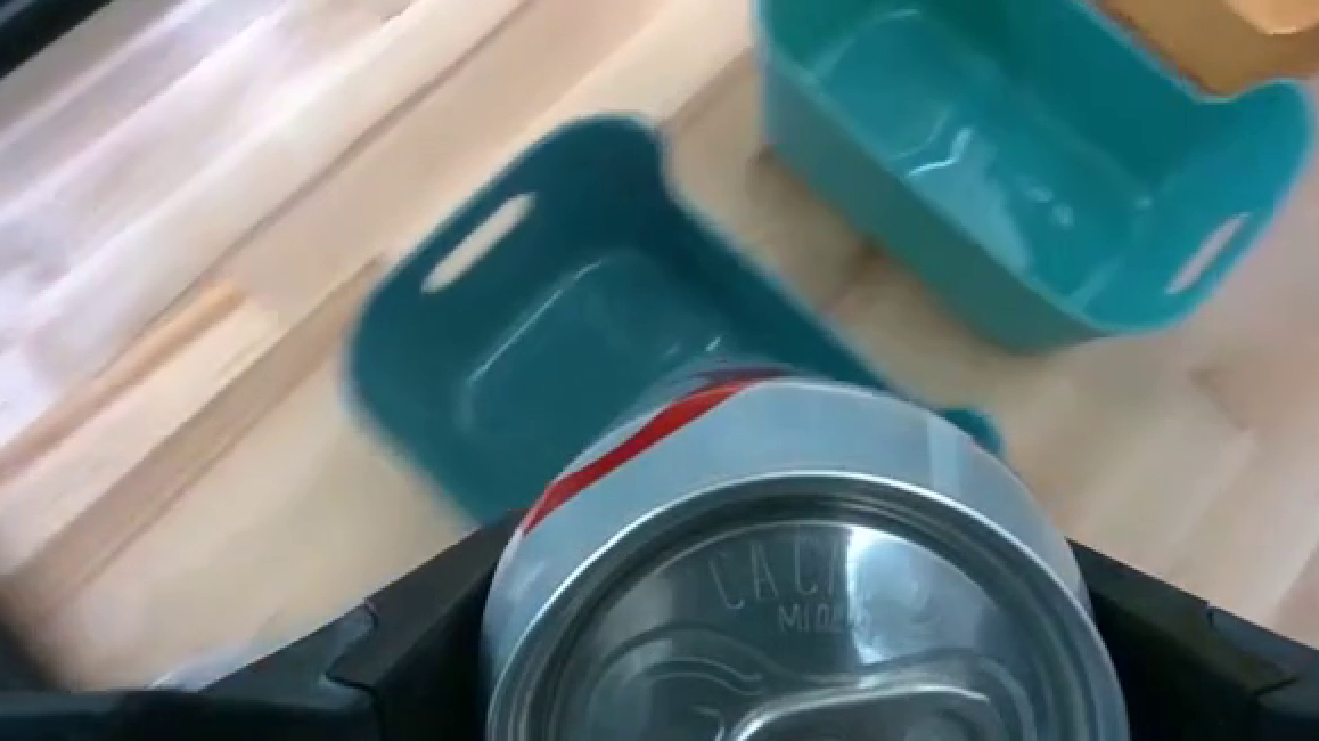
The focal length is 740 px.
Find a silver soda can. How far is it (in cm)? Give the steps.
Pixel: (793, 639)
Endpoints: (490, 591), (1083, 591)
Size in pixels = 1083 - 490 = 593 px
True size ~ 5.8 cm
Depth = focal length * true size / size in pixels = 740 * 5.8 / 593 = 7.2 cm
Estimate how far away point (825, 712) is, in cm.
6.8
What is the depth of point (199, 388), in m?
0.31
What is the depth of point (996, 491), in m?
0.07
